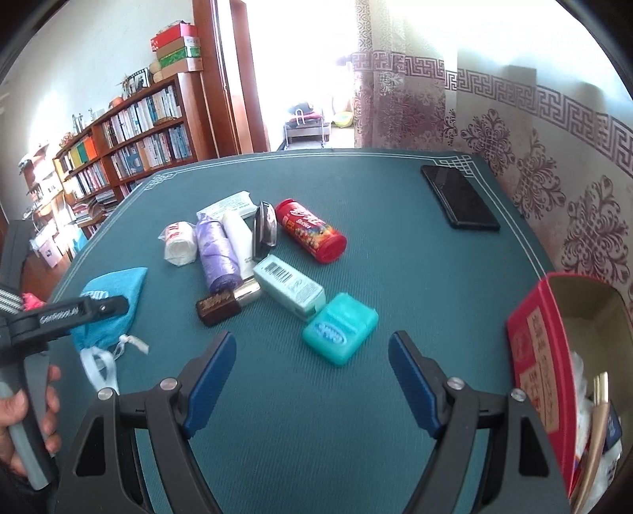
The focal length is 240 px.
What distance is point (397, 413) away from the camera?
5.45 inches

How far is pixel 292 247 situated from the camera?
0.848 feet

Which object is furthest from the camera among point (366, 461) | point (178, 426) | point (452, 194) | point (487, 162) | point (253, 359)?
point (487, 162)

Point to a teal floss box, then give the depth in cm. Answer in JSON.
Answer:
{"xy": [340, 334], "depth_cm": 16.9}

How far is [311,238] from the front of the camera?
22.8cm

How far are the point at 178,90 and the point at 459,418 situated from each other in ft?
4.756

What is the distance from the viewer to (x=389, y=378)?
0.157 meters

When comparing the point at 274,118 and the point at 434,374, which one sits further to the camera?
the point at 274,118

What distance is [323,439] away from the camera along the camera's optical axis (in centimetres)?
13.3

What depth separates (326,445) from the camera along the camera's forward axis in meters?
0.130

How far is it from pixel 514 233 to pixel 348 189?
0.247m

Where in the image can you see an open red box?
(534, 356)

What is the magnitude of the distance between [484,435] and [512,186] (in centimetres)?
38.1

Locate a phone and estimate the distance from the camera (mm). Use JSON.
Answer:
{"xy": [459, 202], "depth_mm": 279}

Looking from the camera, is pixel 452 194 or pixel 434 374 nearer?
pixel 434 374

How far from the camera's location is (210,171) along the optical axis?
0.441m

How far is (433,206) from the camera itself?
29.0 cm

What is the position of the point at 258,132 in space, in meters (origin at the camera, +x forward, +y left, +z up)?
(2.103, 0.526, 1.381)

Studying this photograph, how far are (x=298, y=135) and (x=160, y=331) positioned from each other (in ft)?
10.737

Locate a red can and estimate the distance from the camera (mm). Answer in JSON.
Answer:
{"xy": [310, 231], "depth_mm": 232}

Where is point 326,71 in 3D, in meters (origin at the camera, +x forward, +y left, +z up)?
(2.658, -0.206, 2.900)
